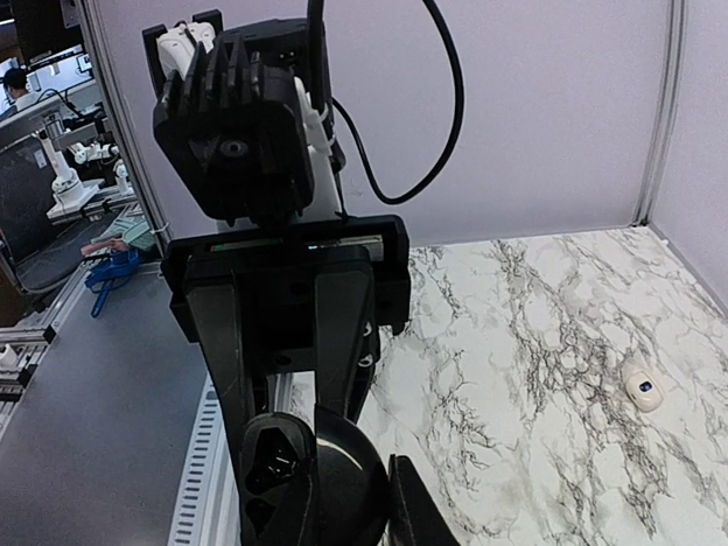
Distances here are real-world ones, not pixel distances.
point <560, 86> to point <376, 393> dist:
598 mm
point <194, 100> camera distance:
79 mm
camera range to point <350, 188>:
695 mm
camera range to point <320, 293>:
135 mm
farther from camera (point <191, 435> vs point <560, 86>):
point <560, 86>
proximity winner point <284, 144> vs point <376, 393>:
point <284, 144>
